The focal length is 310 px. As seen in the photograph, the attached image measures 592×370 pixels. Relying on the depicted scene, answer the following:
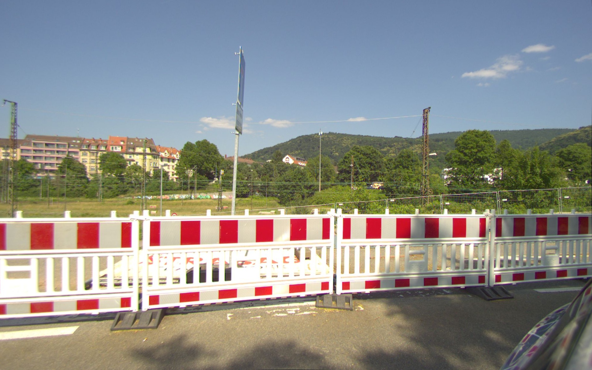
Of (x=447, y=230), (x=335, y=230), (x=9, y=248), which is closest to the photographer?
(x=447, y=230)

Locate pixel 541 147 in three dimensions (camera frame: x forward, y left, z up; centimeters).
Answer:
(2548, -2074, 268)

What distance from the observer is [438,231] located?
1859 centimetres

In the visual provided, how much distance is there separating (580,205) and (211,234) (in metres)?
28.8

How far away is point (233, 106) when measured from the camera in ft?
12.6

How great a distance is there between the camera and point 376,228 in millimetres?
21502

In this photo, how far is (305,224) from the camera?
26.0 metres

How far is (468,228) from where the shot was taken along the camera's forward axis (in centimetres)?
1835

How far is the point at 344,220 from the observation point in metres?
25.5

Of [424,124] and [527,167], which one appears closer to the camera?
[527,167]

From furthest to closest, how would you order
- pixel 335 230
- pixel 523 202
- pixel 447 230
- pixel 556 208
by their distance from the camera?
1. pixel 523 202
2. pixel 556 208
3. pixel 335 230
4. pixel 447 230

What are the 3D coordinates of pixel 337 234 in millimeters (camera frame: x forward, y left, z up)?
(19660, -2928, -3299)

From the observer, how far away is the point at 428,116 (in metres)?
34.5

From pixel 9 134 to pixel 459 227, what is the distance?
46987 millimetres

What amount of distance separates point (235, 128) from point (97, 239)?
1136 inches

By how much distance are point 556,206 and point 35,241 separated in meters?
44.0

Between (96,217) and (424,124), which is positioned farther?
(96,217)

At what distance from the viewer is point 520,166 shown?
25393 mm

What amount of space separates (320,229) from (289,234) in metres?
3.66

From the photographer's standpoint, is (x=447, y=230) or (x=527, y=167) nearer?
(x=447, y=230)

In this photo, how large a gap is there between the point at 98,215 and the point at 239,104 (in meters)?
66.7

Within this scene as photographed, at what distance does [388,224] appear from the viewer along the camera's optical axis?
23455 millimetres

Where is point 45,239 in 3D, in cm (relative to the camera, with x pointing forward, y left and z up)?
(2826, 2279, -518)
